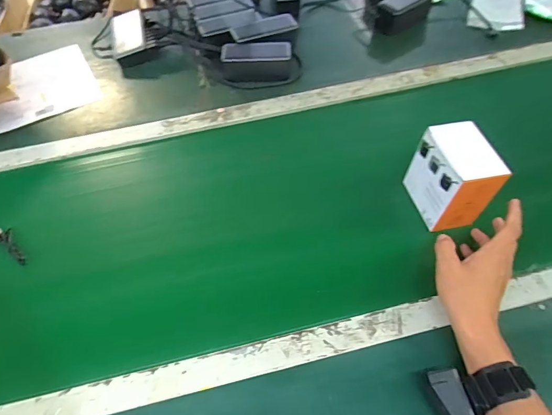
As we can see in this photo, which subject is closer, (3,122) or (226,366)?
(226,366)

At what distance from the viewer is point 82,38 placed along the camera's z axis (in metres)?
0.835

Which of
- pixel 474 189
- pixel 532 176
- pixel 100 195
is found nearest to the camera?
pixel 474 189

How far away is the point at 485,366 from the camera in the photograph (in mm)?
406

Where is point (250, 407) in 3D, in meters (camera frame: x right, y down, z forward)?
(-0.030, 0.228, 0.421)

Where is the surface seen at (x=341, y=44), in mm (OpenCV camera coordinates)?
(135, -343, 843)

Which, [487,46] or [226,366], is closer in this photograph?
[226,366]

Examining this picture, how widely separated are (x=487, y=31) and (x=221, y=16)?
55.9 cm

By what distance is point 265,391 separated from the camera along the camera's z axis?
433mm

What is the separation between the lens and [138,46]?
772mm

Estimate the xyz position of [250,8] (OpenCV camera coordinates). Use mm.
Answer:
(-59, -421, 834)

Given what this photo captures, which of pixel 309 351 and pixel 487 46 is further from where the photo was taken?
pixel 487 46

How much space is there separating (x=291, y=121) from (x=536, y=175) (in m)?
0.825

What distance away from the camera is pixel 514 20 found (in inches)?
34.50

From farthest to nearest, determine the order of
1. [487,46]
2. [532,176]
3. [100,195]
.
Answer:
[532,176] → [487,46] → [100,195]

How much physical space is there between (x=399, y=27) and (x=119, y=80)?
603mm

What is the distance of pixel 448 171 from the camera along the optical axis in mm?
513

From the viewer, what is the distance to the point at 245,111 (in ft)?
2.337

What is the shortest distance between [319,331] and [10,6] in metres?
1.817

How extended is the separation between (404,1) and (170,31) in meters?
0.485

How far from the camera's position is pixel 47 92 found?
73.6 cm

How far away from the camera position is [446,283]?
0.467 m

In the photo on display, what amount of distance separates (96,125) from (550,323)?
0.774 metres
